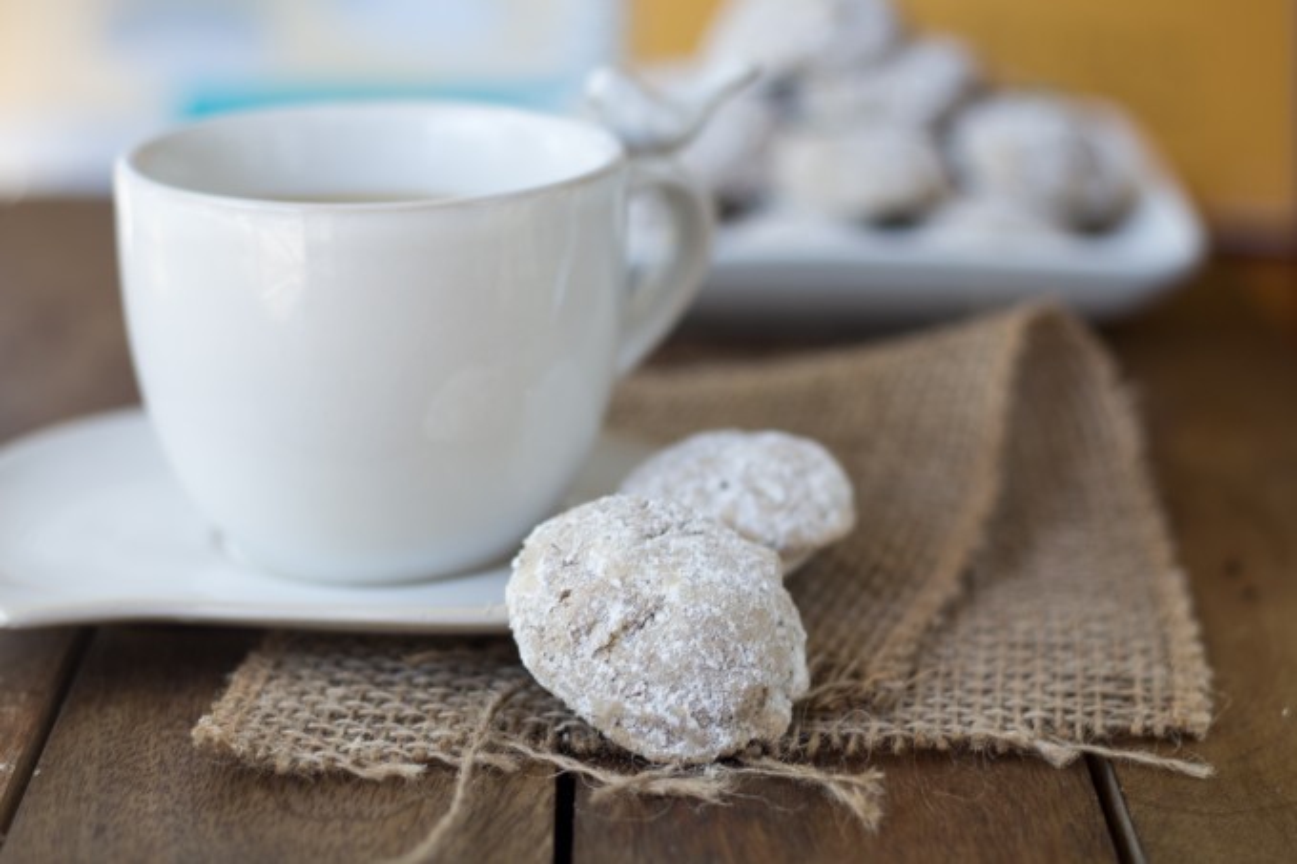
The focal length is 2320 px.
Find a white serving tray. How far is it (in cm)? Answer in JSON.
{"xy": [954, 273], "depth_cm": 56.9}
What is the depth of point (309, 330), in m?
0.381
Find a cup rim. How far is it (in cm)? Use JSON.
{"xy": [361, 206], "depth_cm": 37.4}
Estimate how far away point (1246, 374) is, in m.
0.570
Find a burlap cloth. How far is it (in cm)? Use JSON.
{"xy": [889, 613], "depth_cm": 41.3}
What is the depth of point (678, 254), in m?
0.456
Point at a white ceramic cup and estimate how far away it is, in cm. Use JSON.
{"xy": [390, 321], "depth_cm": 38.0}
